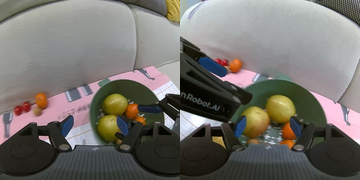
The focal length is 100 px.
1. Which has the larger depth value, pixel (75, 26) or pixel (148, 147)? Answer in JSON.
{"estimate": "pixel (75, 26)"}
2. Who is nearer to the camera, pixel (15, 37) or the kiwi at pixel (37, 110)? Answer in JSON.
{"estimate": "pixel (15, 37)"}
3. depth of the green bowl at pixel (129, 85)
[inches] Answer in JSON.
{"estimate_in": 10.4}
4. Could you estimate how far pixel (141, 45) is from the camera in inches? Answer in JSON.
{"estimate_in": 14.0}
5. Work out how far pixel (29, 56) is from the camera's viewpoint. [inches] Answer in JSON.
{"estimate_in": 9.2}
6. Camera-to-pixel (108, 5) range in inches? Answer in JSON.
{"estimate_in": 9.9}
